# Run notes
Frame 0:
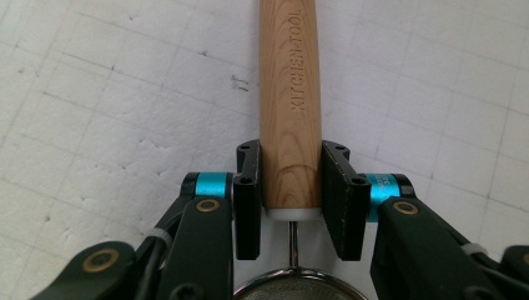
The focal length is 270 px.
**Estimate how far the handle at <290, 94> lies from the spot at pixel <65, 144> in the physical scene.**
10cm

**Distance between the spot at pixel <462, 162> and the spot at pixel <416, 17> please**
7cm

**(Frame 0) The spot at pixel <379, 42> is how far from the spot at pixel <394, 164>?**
5cm

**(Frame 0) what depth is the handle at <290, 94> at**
8cm

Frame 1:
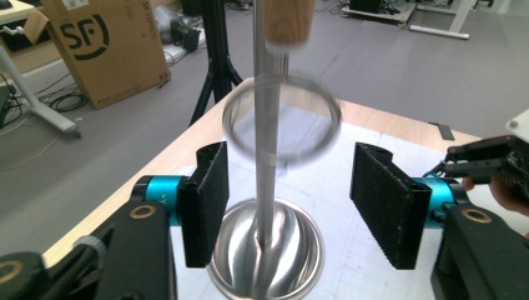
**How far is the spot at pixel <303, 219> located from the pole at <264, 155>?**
17cm

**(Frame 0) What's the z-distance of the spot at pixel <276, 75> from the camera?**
9cm

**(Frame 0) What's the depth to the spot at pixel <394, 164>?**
11cm

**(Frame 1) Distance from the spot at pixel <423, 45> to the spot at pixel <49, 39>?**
305cm

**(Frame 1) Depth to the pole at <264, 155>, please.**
23cm

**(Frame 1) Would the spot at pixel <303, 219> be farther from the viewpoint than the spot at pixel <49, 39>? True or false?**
False

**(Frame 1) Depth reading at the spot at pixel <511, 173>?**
27cm

